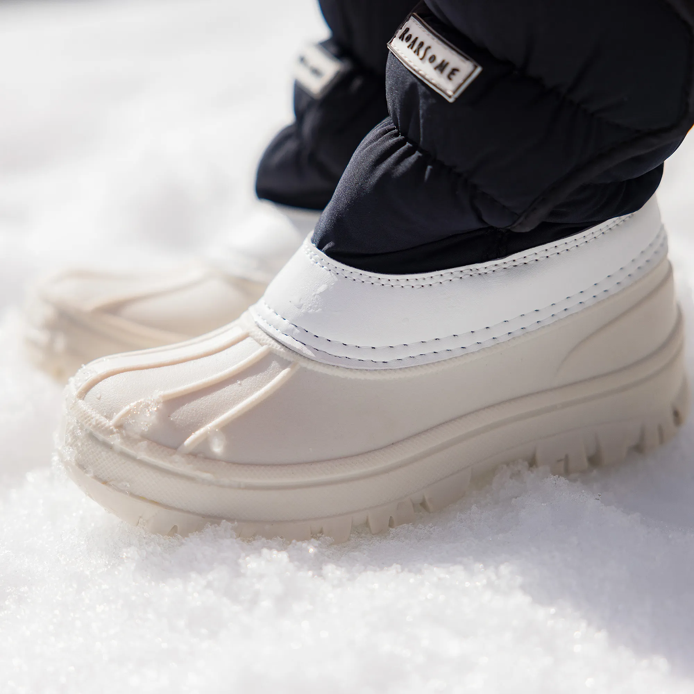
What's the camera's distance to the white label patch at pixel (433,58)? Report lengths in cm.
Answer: 32.9 cm
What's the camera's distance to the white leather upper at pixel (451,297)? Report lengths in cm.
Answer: 35.3 cm
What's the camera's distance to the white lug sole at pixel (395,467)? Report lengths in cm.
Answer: 36.4 cm
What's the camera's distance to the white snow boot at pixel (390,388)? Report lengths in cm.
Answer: 35.9 cm
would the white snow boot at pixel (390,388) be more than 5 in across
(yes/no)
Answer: no
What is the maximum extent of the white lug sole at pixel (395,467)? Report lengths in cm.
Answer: 19.5 cm
